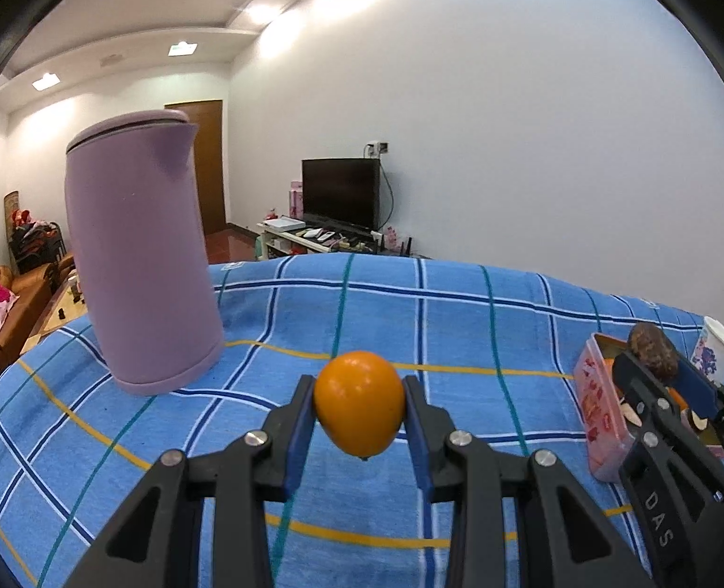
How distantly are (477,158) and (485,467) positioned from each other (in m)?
1.485

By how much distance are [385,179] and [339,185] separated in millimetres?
316

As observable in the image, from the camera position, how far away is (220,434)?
0.156 meters

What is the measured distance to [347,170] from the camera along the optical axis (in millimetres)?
1721

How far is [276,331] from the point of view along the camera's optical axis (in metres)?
0.286

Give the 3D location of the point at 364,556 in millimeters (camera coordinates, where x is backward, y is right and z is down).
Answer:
(-103, 2, 135)

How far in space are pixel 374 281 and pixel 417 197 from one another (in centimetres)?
141.3

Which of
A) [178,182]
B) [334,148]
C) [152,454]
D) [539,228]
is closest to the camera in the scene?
[152,454]

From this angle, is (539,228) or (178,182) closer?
(178,182)

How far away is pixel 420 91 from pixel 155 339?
67.64 inches

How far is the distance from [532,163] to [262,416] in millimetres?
1386

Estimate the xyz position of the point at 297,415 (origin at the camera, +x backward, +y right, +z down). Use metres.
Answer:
(-0.085, -0.021, 0.039)

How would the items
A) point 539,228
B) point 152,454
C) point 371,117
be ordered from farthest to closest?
point 371,117
point 539,228
point 152,454

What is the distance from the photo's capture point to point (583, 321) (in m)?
0.268

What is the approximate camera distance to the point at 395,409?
3.83 inches

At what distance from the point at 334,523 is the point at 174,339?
0.185m

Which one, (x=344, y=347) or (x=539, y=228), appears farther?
(x=539, y=228)

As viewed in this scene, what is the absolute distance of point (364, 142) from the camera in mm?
1741

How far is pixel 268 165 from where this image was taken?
2.744 m

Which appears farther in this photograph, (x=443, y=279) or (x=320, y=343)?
(x=443, y=279)

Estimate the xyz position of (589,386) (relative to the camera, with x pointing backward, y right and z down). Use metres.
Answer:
(-0.193, 0.211, 0.081)

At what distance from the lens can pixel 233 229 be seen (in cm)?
394.8

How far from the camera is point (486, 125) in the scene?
113.9 cm
